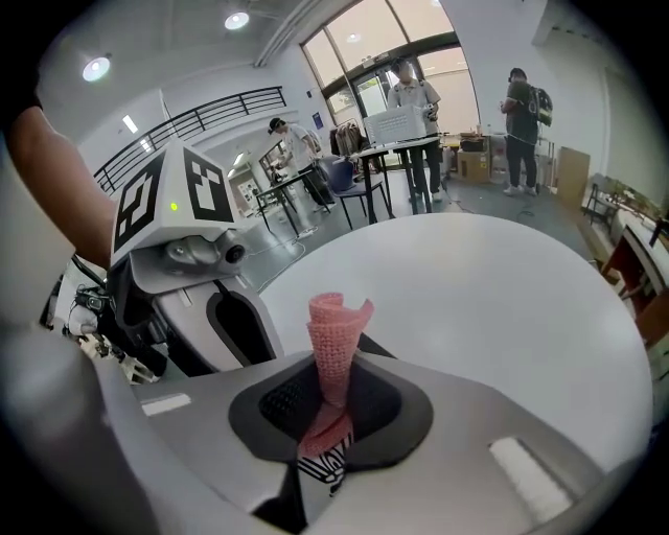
less depth (point column 394, row 131 vs point column 453, row 192) = point column 394, row 131
point column 451, row 222 distance from point column 267, row 281 = 1.76 m
true distance point column 394, row 131 to point column 396, row 228 = 1.32 m
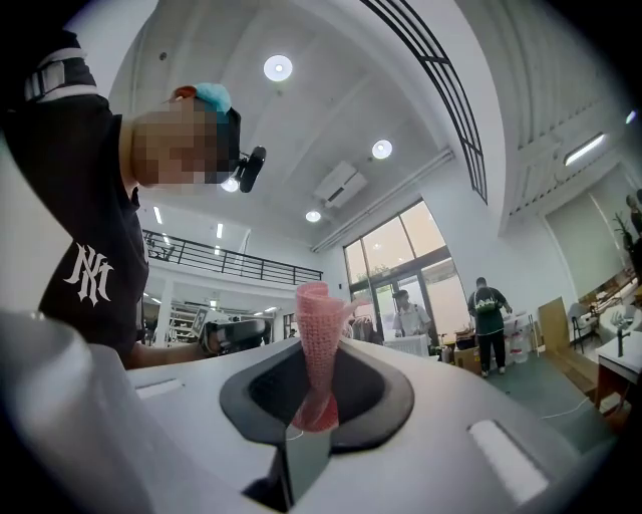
less depth (point column 321, row 120 vs point column 230, row 266) = point column 321, row 120
point column 315, row 162 distance from point column 451, row 331 = 6.03 m
true distance point column 305, row 259 to point column 230, row 266 = 2.93 m
